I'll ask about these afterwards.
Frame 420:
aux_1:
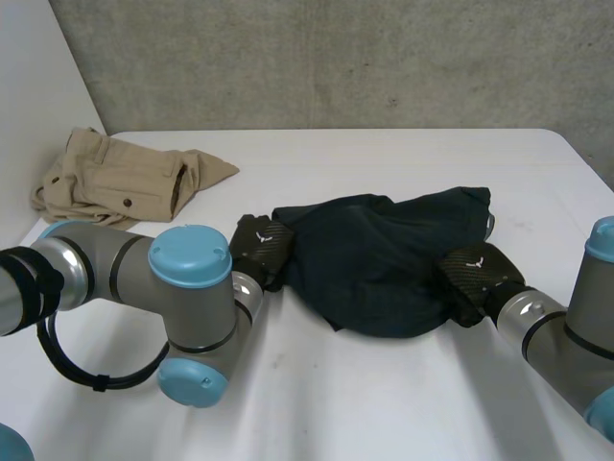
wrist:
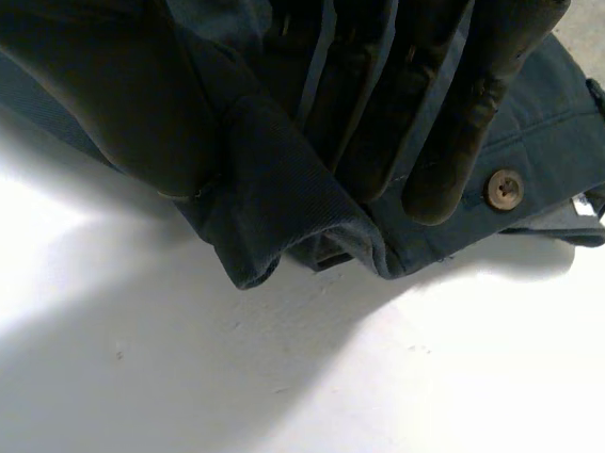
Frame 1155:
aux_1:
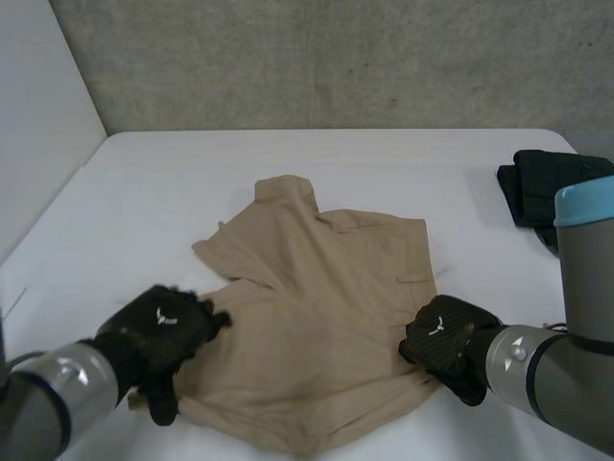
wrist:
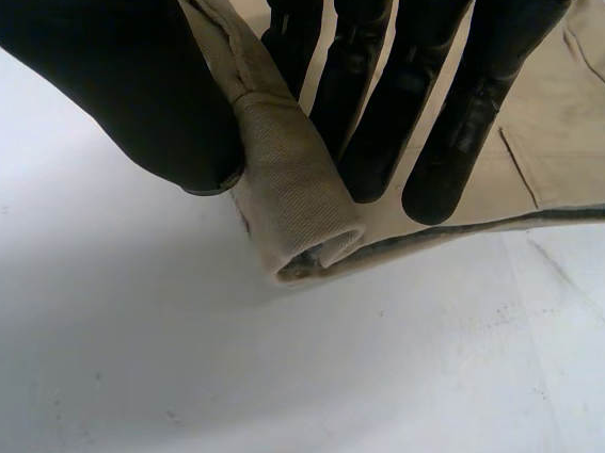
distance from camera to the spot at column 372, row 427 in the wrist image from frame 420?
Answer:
5.5 in.
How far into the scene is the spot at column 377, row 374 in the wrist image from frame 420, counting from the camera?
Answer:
6.0 in.
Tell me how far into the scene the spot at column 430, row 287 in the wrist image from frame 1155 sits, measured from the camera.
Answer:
8.9 in.
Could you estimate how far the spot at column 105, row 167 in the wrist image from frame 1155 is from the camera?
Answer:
7.0 in.
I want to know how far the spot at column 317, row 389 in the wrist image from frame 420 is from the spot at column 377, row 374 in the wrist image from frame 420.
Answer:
1.1 in.
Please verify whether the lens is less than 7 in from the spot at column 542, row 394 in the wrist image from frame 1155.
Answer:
No.
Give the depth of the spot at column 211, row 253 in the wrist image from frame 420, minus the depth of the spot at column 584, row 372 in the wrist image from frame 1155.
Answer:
-4.2 in.
